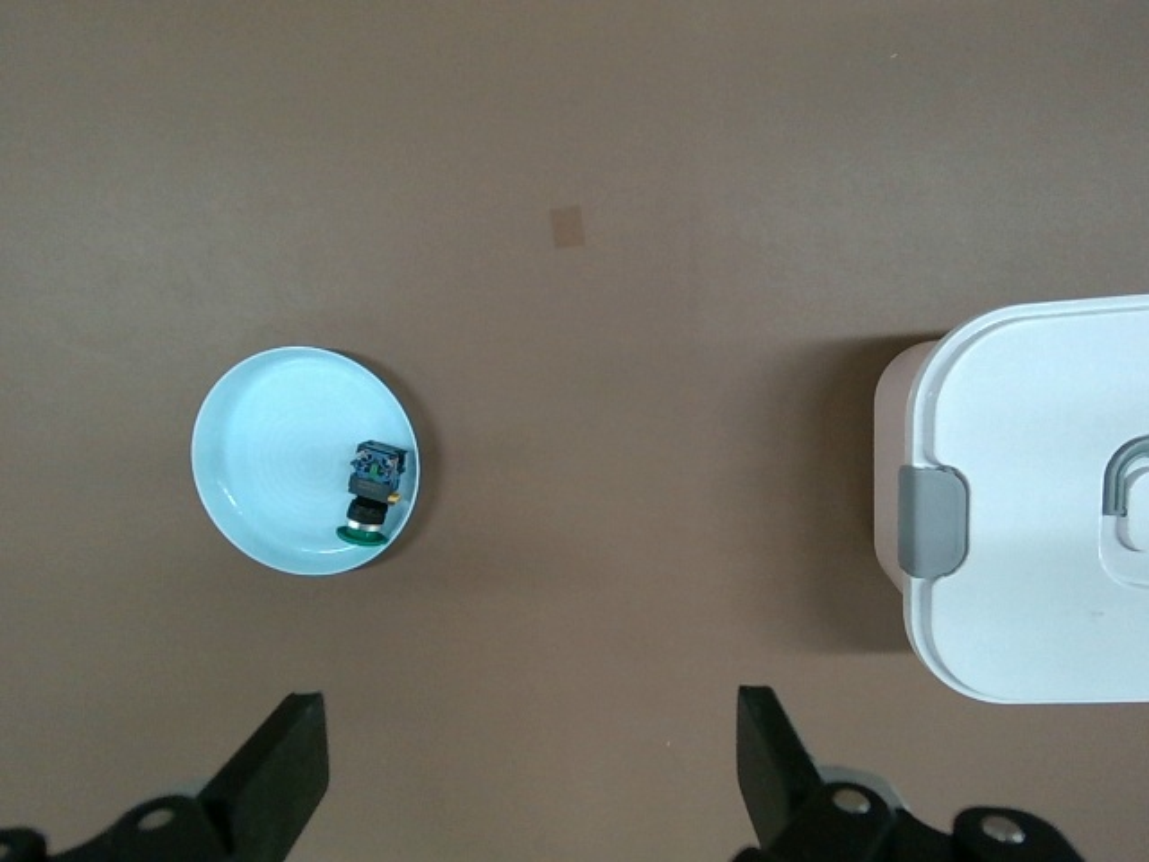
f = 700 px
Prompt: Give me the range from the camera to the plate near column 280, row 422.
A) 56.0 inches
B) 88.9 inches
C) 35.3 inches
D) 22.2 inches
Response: D

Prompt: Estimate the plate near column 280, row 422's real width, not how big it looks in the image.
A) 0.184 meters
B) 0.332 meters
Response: A

